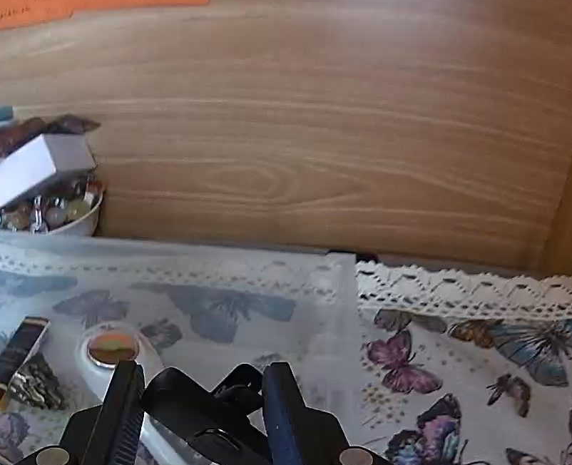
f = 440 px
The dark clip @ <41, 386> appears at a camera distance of 20.2 cm.
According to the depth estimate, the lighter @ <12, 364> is 22.1 cm from the camera.
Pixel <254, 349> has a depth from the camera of 27.0 cm.
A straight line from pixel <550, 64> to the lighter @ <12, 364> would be 44.7 cm long.
